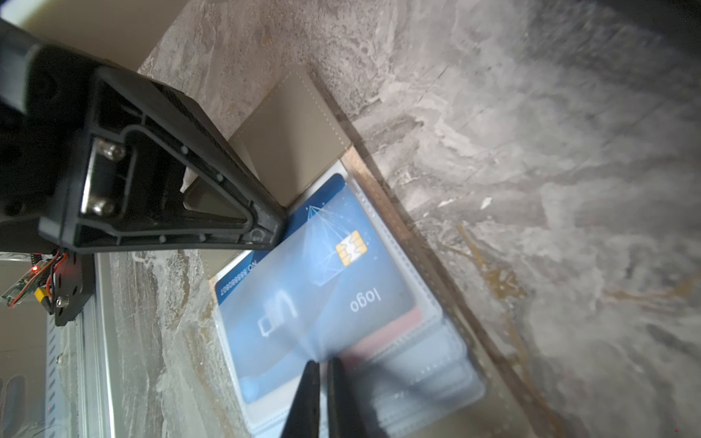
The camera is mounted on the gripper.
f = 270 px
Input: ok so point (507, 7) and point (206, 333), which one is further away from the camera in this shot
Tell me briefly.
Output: It would be point (206, 333).
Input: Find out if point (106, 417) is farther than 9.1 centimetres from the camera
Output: yes
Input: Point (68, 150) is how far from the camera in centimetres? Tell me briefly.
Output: 8.5 centimetres or so.
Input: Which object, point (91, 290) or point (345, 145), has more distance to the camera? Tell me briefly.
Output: I think point (91, 290).
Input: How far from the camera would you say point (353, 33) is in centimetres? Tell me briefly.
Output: 13.0 centimetres, roughly.
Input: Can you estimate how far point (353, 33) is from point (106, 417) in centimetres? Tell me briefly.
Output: About 29.5 centimetres.
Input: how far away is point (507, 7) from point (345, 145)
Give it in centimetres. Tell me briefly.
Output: It's about 7.0 centimetres.
